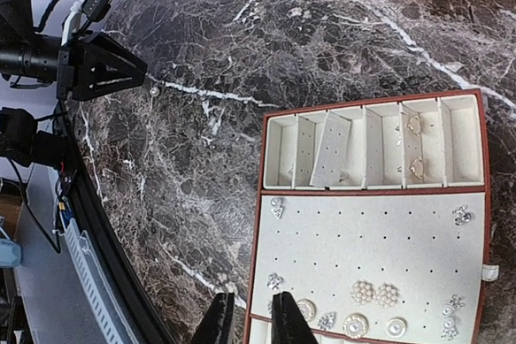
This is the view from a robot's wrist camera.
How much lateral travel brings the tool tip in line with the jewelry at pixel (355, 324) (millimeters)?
60 right
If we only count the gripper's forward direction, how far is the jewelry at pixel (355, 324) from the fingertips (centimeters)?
3.0
